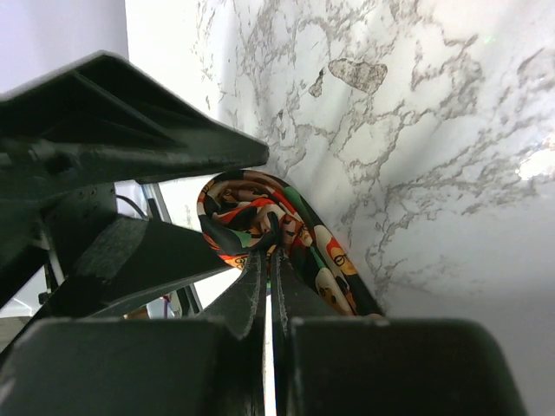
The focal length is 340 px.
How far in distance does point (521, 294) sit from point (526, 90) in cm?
4.3

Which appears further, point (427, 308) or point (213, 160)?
point (213, 160)

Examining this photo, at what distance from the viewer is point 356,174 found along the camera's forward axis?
0.375 ft

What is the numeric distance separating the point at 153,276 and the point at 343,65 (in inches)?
5.13

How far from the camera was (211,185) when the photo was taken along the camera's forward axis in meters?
0.152

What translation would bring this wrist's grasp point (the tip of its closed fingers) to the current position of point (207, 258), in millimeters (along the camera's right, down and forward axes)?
(-35, 6, 36)

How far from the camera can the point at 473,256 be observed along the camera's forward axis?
8.2cm

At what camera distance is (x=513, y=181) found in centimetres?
7.2

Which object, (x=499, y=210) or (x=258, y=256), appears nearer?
(x=499, y=210)

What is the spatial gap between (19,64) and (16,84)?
0.033m

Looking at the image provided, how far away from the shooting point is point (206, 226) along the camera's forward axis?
140 millimetres

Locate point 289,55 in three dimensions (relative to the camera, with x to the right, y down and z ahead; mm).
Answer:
(5, -62, 137)

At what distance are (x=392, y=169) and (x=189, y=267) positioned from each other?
119mm

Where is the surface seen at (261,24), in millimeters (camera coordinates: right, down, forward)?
(-7, -83, 153)

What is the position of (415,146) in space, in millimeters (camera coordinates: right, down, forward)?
(38, -17, 92)

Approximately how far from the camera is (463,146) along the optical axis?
0.080 m

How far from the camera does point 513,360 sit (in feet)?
0.256

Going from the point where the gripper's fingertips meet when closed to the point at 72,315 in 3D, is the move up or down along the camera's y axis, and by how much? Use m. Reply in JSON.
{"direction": "down", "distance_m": 0.026}

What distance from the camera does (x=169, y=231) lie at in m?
0.192

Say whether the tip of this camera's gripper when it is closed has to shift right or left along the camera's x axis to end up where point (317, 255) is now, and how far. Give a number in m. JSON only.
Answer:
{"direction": "right", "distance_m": 0.018}

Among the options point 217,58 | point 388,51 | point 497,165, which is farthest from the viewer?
point 217,58

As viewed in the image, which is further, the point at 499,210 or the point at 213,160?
the point at 213,160

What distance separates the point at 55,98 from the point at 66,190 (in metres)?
0.036

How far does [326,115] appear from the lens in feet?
0.403

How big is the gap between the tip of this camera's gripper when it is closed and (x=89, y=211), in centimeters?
9.5

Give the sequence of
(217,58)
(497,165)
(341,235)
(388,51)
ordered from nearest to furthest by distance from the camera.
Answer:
(497,165)
(388,51)
(341,235)
(217,58)

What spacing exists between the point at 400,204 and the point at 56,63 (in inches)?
23.93
